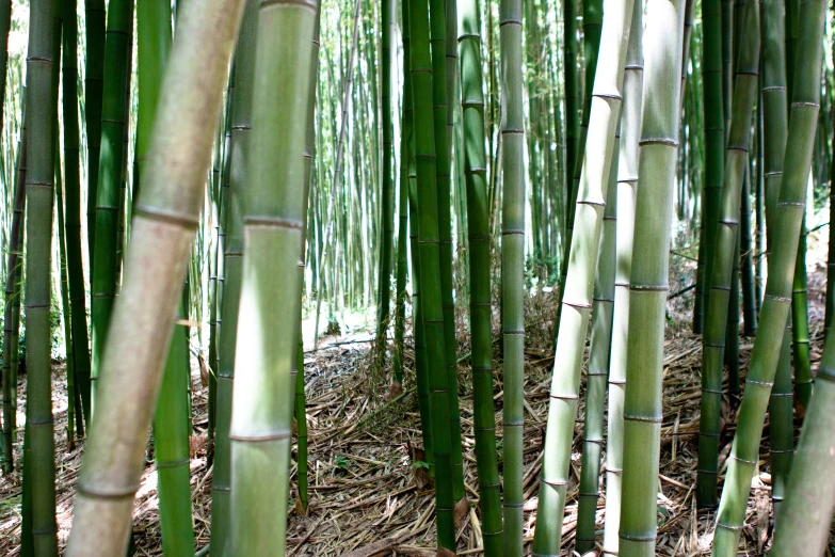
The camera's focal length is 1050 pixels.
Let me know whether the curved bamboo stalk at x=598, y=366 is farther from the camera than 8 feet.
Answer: yes
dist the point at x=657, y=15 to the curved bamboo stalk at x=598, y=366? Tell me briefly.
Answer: It comes to 5.2 feet.
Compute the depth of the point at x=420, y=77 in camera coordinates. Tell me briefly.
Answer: I'd estimate 13.7 feet.
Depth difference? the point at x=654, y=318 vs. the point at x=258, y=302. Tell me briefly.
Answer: About 2.4 feet.
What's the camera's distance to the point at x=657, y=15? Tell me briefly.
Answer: Around 10.4 feet.
